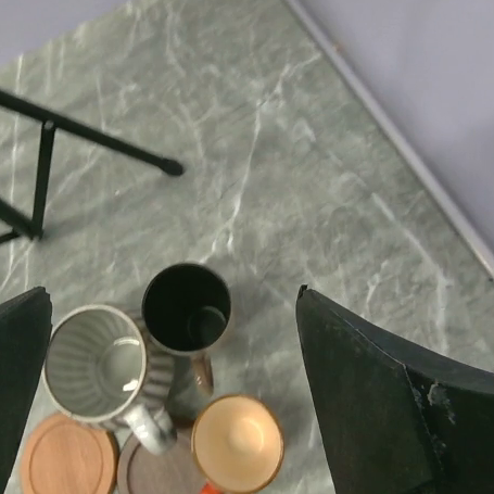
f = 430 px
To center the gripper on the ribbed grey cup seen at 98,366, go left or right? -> Left.
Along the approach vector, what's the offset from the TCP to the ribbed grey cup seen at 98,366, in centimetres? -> Approx. 7.6 centimetres.
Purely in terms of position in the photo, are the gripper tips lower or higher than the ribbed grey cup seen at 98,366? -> Higher.
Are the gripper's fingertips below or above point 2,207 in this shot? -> Below.
